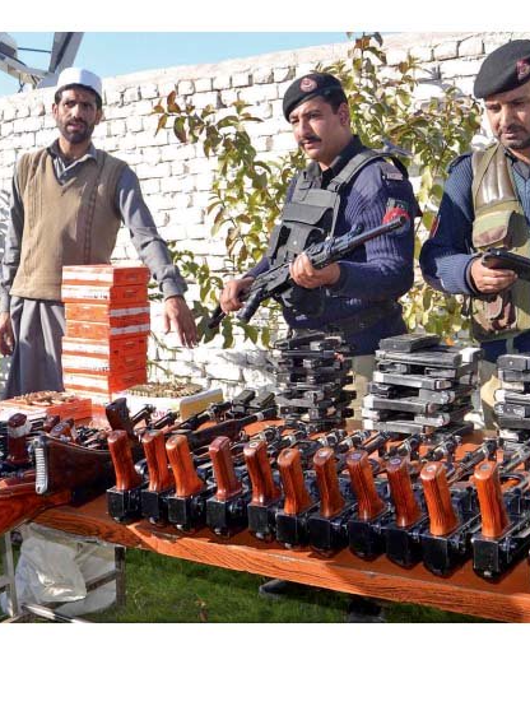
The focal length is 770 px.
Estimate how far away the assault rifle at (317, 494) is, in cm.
175.8
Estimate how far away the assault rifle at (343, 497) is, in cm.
172.0
